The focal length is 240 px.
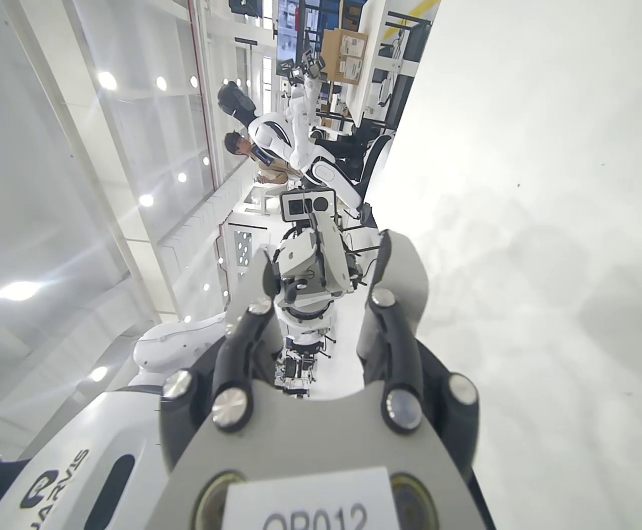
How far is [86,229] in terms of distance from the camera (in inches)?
128.02

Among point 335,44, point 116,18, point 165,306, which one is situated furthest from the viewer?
point 165,306

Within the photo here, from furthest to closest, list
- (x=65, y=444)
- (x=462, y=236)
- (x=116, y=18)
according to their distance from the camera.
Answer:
(x=116, y=18) → (x=65, y=444) → (x=462, y=236)

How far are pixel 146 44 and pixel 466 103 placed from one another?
17.599ft

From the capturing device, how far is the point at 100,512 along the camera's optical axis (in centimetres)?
26.3

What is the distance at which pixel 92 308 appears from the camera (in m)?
3.388

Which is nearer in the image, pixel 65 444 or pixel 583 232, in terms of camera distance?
pixel 583 232

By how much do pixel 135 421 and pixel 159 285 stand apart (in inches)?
193.05

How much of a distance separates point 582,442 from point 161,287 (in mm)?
5355

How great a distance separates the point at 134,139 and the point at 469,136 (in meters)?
4.958

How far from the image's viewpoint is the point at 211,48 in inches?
183.00

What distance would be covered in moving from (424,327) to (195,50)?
627.7 centimetres

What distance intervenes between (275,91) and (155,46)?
2.243m

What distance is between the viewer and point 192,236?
4819 millimetres

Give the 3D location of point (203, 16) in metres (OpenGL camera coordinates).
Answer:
(-2.266, 4.454, -4.181)

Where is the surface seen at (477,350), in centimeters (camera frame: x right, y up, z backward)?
(13.5, -8.5, -19.8)

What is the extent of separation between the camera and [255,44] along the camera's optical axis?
476.7 cm

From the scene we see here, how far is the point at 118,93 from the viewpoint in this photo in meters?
3.235

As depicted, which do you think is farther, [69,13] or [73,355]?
[73,355]

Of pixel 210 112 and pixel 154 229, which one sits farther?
pixel 210 112

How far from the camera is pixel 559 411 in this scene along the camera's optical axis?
0.441 ft

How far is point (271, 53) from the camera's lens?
4.873 metres

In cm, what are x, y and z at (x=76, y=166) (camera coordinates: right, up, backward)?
(-338.6, 119.5, -302.6)
